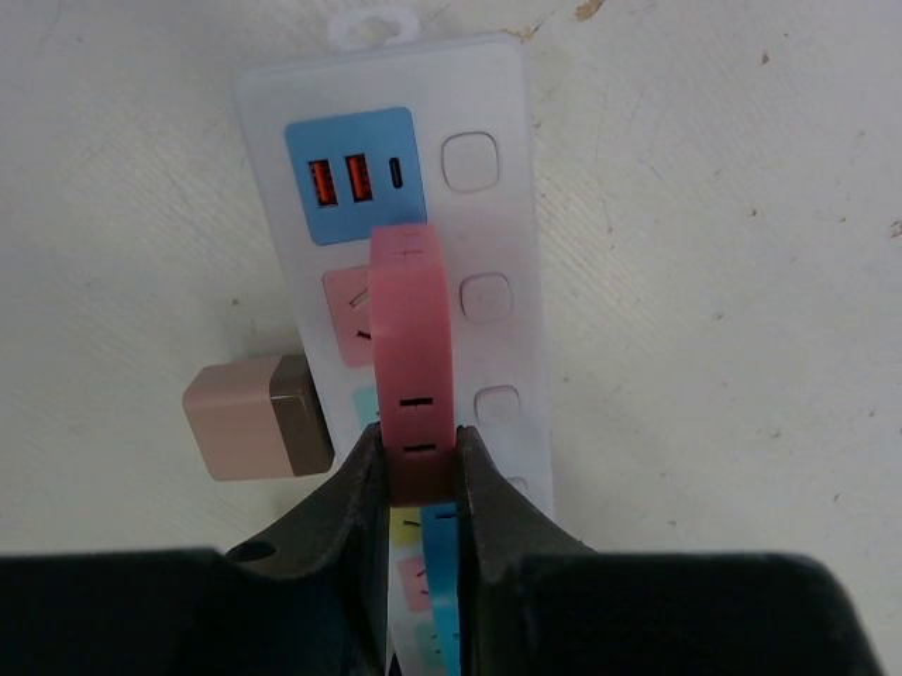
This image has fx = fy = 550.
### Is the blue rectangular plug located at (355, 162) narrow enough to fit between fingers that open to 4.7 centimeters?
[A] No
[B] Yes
B

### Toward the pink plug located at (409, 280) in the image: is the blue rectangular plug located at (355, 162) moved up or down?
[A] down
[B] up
A

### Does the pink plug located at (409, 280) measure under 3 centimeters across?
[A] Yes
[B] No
A

